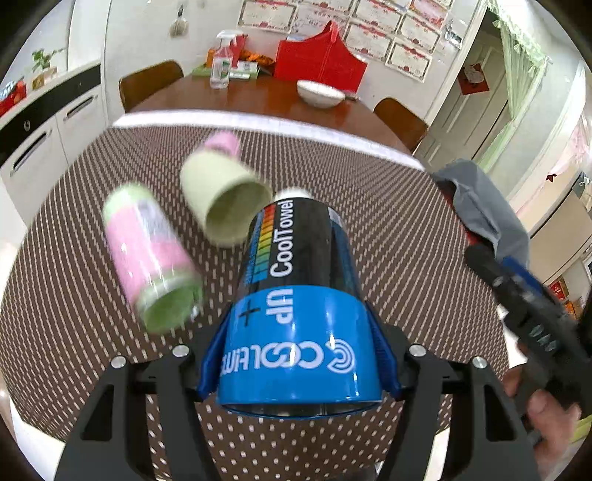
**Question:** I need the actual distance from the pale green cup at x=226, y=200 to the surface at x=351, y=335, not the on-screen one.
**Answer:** 21.0 cm.

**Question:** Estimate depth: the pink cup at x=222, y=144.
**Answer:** 26.6 cm.

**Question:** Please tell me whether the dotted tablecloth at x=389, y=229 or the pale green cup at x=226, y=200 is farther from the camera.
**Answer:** The dotted tablecloth.

